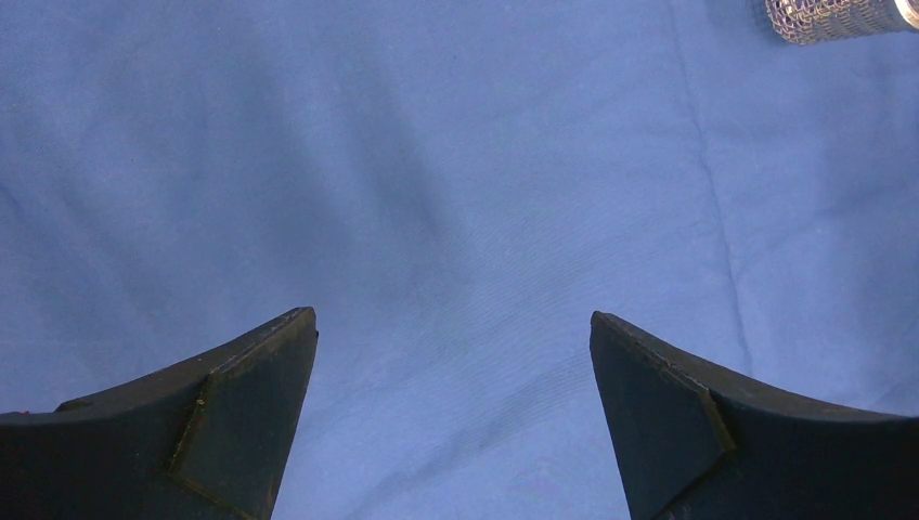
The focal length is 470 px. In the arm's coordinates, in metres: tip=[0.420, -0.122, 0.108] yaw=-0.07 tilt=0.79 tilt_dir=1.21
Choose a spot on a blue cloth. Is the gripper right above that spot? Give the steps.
Blue cloth: pixel (461, 172)
Spot straight below the gripper: (406, 278)
Offset right in the image ≈ 0.027 m
Offset up in the image ≈ 0.052 m
Image right, in the arm's axes = (cos(yaw), sin(yaw)) = (cos(-0.07), sin(-0.07)) = (0.998, -0.070)
Image up, in the arm's axes = (-sin(yaw), cos(yaw)) = (0.070, 0.998)
Move = offset right × image right + offset up × image up = 0.027 × (0.998, -0.070) + 0.052 × (0.070, 0.998) = (0.031, 0.050) m
Goal = tip + move = (0.420, -0.122) + (0.031, 0.050) = (0.451, -0.072) m
Length of the move = √(0.031² + 0.050²) = 0.059 m
Lined up (within 0.02 m)? 0.059 ≥ 0.02, so no
